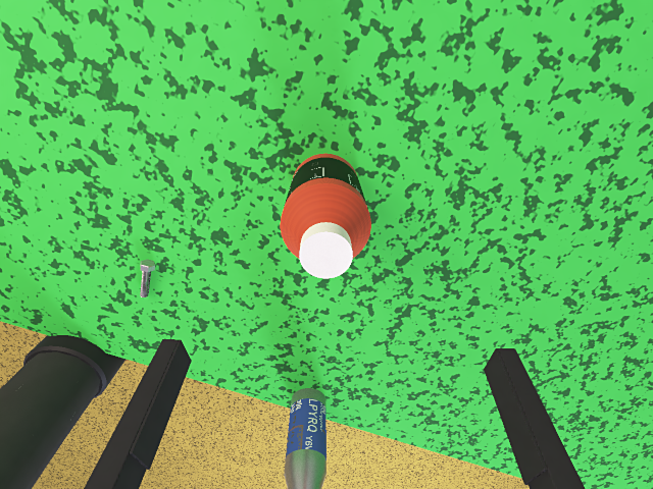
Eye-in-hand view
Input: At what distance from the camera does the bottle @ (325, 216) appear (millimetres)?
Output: It's 192 millimetres away.
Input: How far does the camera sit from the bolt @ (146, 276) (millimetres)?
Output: It's roughly 326 millimetres from the lens.
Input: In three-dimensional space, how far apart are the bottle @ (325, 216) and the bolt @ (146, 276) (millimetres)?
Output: Estimated: 229 millimetres.
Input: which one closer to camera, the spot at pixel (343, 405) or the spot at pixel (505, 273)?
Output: The spot at pixel (505, 273) is nearer the lens.
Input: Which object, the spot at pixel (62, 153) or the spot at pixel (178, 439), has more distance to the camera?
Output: the spot at pixel (178, 439)
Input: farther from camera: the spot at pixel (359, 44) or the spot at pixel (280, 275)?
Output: The spot at pixel (280, 275) is deeper.
